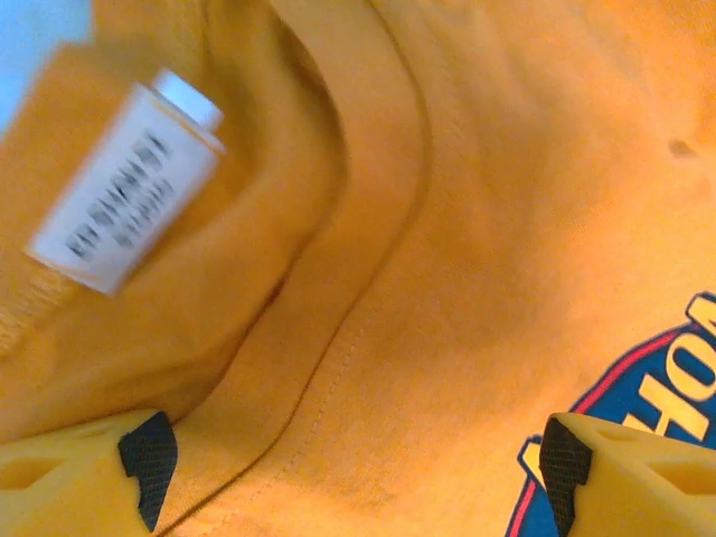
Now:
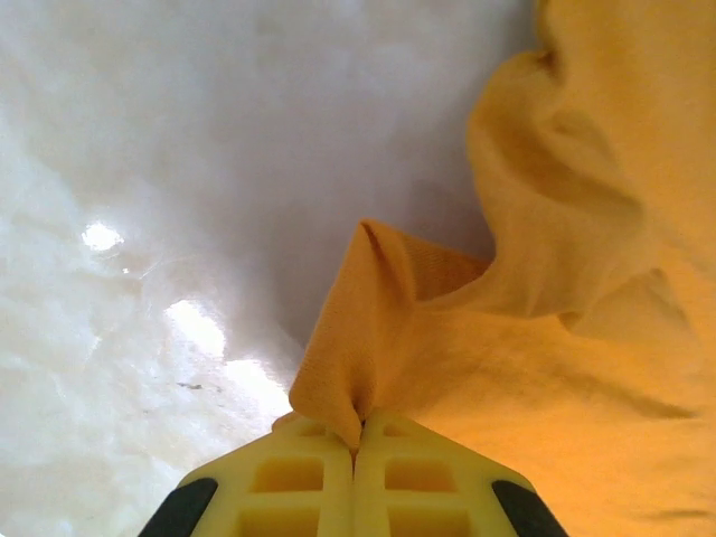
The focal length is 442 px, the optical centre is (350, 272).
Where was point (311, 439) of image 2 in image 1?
on the gripper
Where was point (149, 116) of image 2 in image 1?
out of view
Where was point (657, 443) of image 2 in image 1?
out of view
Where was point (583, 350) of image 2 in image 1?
out of view
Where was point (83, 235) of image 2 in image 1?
out of view
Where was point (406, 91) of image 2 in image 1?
out of view
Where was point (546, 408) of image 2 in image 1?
out of view
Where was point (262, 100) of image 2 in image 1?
out of view
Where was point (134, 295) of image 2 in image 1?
out of view
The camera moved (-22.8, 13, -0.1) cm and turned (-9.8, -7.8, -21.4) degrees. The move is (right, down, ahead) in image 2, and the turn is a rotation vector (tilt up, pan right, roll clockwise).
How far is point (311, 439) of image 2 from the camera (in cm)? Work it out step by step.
In image 1: it moves with the camera, so can't triangulate
Depth by eye ~ 7.7 cm
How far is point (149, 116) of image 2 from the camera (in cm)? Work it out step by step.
In image 1: out of view, so can't triangulate
Depth by eye ~ 10.6 cm
